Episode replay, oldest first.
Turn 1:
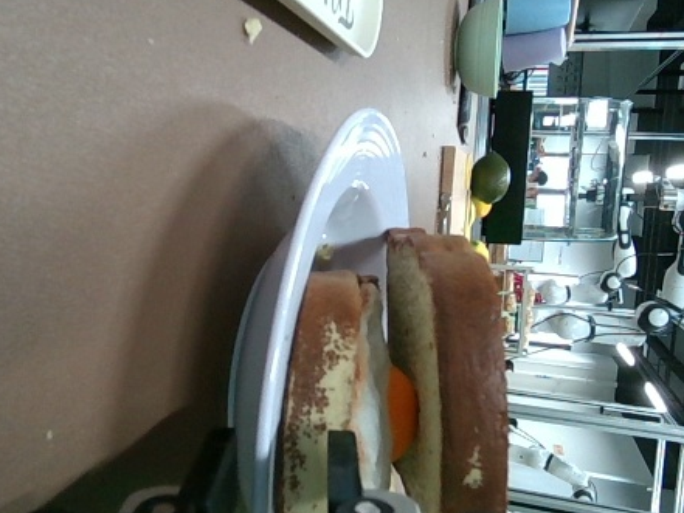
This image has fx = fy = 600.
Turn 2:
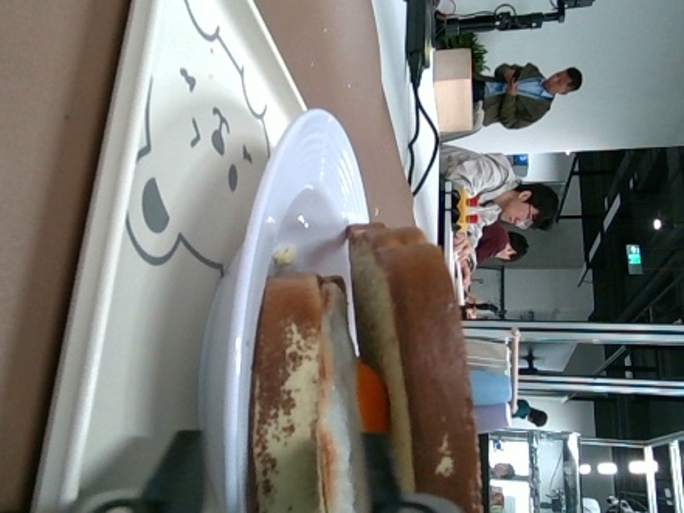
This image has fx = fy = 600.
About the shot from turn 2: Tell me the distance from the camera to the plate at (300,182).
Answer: The plate at (300,182) has a depth from the camera of 231 mm.
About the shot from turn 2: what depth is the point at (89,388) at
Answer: Relative to the camera, the point at (89,388) sits at a depth of 137 mm.
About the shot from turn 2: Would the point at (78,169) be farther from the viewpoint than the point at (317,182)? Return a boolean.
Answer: false
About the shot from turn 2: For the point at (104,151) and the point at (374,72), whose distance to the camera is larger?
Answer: Out of the point at (104,151) and the point at (374,72), the one further from the camera is the point at (374,72).
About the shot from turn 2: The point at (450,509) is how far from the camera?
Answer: The scene depth at the point at (450,509) is 145 mm.
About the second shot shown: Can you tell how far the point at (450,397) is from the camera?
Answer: The point at (450,397) appears at a camera distance of 174 mm.
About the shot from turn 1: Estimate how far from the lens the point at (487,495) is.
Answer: From the lens, the point at (487,495) is about 169 mm away.
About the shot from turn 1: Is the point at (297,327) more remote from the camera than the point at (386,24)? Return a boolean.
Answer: false
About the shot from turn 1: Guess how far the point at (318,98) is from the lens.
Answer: The point at (318,98) sits 281 mm from the camera.
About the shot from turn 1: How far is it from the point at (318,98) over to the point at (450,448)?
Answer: A string stretched from the point at (318,98) to the point at (450,448) would measure 174 mm.
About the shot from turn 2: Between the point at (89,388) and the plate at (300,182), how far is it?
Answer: The distance from the plate at (300,182) to the point at (89,388) is 119 mm.
